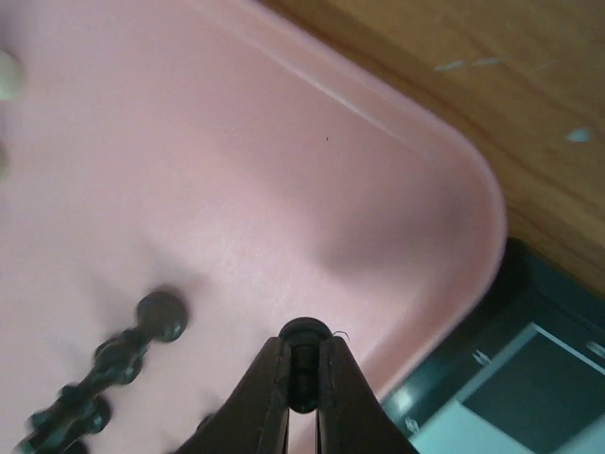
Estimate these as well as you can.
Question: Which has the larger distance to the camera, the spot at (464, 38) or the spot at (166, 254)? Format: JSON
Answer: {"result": "spot at (166, 254)"}

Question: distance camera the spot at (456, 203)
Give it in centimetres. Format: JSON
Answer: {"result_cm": 10.4}

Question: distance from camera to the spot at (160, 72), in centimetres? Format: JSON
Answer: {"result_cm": 11.3}

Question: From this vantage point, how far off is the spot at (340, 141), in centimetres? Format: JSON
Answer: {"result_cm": 10.7}

